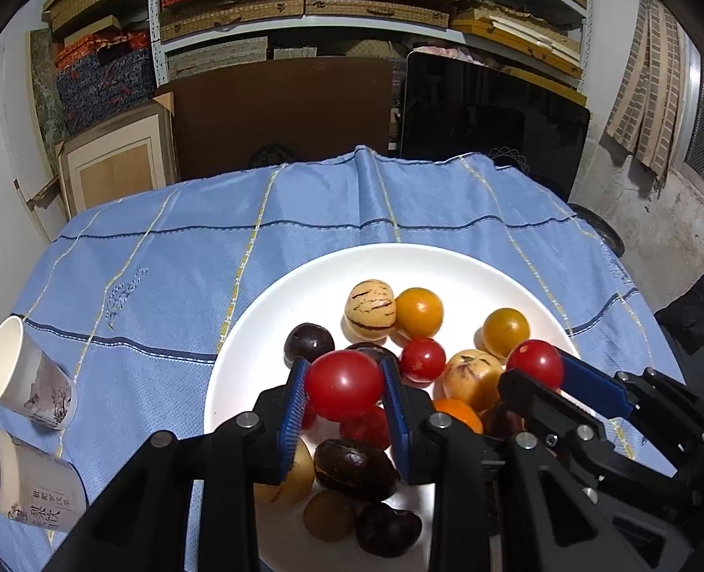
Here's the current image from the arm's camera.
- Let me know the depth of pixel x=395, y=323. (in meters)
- 0.190 meters
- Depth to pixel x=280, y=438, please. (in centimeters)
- 7.1 centimeters
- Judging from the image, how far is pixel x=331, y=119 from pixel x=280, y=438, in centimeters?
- 109.7 centimeters
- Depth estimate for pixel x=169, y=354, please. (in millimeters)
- 190 millimeters
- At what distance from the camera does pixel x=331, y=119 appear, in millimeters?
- 945 millimeters
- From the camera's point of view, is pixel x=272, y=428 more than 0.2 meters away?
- no
